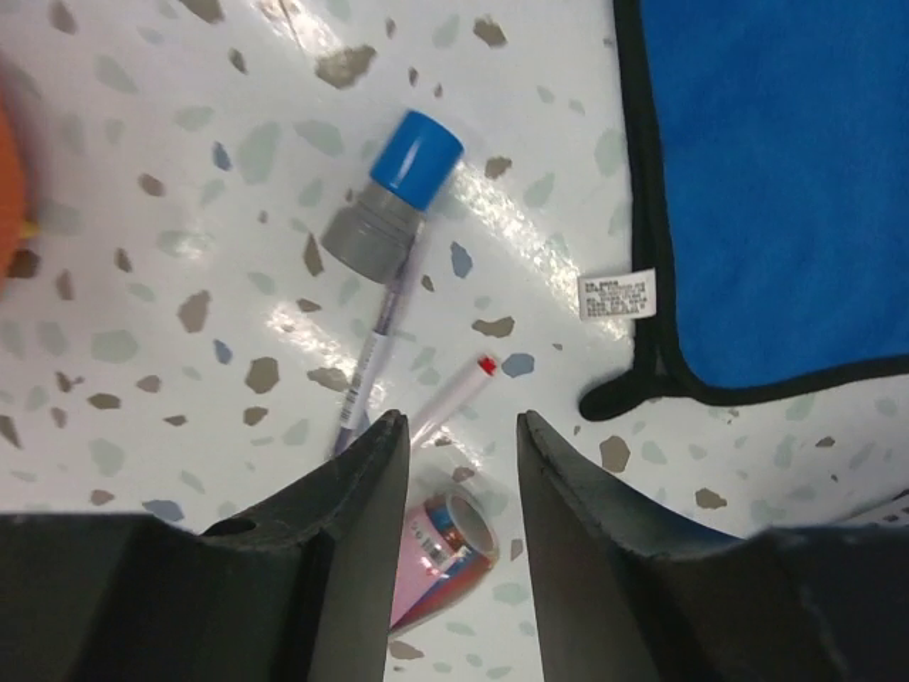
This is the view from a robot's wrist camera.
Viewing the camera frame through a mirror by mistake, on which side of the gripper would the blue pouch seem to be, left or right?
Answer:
left
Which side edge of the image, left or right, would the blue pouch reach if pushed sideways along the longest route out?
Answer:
left
